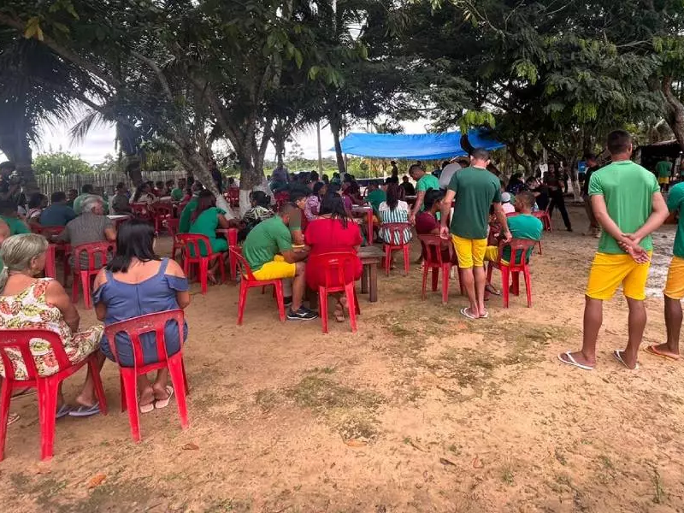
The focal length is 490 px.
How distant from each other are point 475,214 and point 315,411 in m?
2.35

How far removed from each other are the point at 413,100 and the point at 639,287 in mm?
6389

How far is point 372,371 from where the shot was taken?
11.9 feet

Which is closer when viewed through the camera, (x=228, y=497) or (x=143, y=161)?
(x=228, y=497)

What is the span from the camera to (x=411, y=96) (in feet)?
28.9

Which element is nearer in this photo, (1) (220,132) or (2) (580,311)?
(2) (580,311)

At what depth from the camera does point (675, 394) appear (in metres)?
3.06

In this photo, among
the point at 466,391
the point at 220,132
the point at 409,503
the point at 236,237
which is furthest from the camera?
the point at 220,132

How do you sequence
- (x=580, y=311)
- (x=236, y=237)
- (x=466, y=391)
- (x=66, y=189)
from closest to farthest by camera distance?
(x=466, y=391), (x=580, y=311), (x=236, y=237), (x=66, y=189)

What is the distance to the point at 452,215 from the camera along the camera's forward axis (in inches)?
182

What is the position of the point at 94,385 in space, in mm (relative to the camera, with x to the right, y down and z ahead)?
(-1521, 794, 3118)

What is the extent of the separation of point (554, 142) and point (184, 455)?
1508 centimetres

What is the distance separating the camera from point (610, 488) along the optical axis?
2.27m

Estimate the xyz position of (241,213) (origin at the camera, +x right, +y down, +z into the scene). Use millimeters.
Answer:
(-1591, -691, 7936)

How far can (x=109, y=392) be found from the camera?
3.49 m

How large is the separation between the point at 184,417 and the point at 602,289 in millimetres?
2840

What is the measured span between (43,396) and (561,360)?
11.0ft

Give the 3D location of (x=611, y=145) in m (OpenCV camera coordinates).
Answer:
(1.85, -0.76, 3.25)

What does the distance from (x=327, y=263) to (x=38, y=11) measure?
400cm

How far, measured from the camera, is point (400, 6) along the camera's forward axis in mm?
8416

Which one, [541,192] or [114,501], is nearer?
[114,501]

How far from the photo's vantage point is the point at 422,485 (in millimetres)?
2368

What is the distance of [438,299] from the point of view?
5.40m
